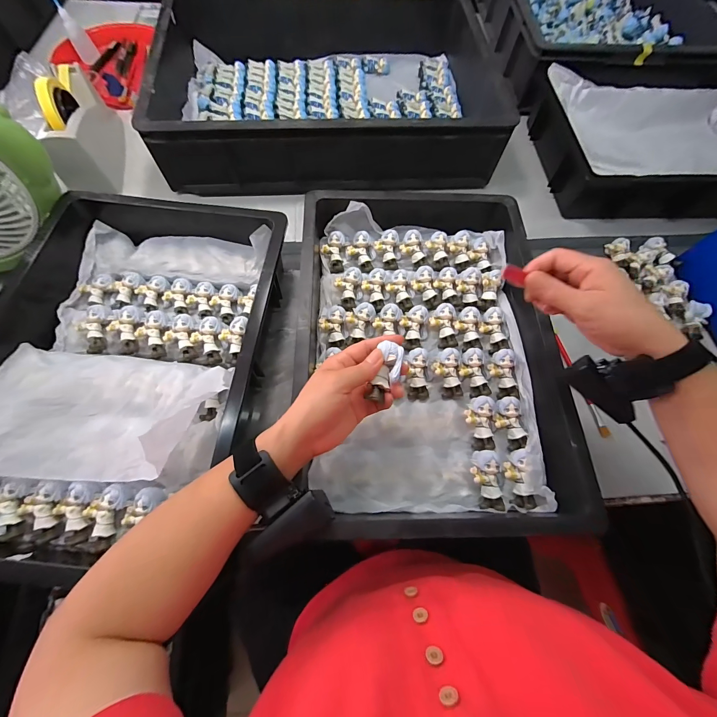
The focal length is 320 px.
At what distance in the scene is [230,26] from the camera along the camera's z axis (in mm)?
633

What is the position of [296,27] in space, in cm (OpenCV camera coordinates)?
(-12.4, -65.9, 64.2)

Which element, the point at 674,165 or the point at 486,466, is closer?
the point at 486,466

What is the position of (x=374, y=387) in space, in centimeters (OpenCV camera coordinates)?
(1.5, 2.8, 30.7)

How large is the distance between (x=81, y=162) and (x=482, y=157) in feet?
2.168

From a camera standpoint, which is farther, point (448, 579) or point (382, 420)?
point (382, 420)

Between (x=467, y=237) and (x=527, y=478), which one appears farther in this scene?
(x=467, y=237)

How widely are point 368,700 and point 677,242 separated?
2.512 feet

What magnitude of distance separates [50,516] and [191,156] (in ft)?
1.667

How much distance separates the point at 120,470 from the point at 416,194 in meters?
0.520

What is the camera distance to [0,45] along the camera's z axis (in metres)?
0.632

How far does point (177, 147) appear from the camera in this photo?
0.481 metres

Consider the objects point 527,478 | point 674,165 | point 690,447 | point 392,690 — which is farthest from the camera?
point 674,165

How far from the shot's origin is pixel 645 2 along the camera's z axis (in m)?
0.699

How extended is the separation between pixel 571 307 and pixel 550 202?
1.446 feet

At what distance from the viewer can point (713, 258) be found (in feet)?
1.534

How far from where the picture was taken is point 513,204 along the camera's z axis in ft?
1.543

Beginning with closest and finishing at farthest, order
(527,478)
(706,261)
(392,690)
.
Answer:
(392,690) → (527,478) → (706,261)

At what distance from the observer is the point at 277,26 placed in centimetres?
63.6

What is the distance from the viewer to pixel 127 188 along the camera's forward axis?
57.1 cm

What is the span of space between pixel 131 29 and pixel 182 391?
920 millimetres

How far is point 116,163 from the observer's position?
0.571 meters

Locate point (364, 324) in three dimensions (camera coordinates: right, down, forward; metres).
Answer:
(0.009, -0.046, 0.431)
